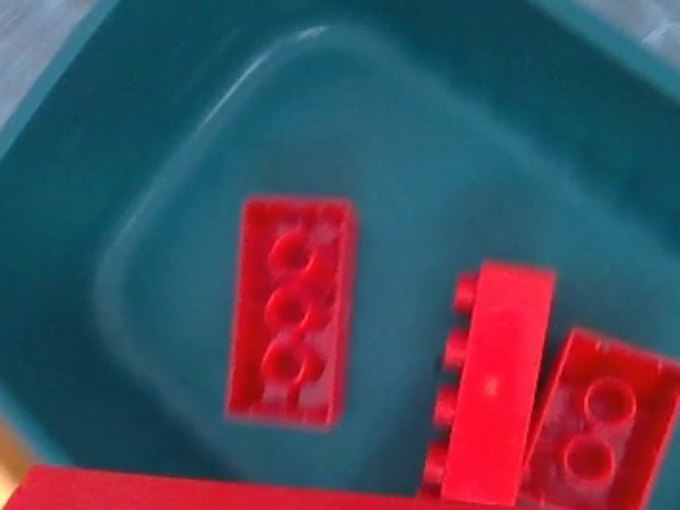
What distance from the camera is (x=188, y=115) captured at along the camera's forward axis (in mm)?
246

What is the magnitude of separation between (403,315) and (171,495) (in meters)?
0.160

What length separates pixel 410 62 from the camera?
0.790 feet

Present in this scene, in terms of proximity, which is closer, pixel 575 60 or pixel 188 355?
pixel 575 60

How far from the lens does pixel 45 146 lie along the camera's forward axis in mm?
204

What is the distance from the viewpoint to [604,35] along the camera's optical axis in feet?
0.561

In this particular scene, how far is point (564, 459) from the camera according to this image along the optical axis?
0.646ft

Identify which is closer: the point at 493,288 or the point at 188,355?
the point at 493,288

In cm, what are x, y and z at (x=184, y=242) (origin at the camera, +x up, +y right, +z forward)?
(0.4, -5.2, 24.8)

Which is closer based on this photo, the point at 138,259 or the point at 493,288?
the point at 493,288

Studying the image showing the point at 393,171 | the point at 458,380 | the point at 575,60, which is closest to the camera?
the point at 575,60

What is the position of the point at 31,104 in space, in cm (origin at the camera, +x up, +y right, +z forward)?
(4.0, -8.1, 19.4)

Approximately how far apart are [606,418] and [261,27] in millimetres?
154

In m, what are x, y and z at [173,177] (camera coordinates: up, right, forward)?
(0.026, -0.056, 0.249)

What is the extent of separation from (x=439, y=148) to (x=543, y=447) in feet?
0.311

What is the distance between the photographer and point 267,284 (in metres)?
0.221

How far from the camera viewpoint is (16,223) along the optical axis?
20.8 centimetres

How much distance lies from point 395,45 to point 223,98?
0.189ft

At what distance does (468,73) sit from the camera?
23.1 centimetres

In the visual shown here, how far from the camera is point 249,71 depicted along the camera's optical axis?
0.248 m

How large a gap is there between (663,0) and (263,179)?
132mm

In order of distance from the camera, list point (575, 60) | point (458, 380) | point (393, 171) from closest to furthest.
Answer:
point (575, 60) < point (458, 380) < point (393, 171)

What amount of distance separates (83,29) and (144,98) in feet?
0.113
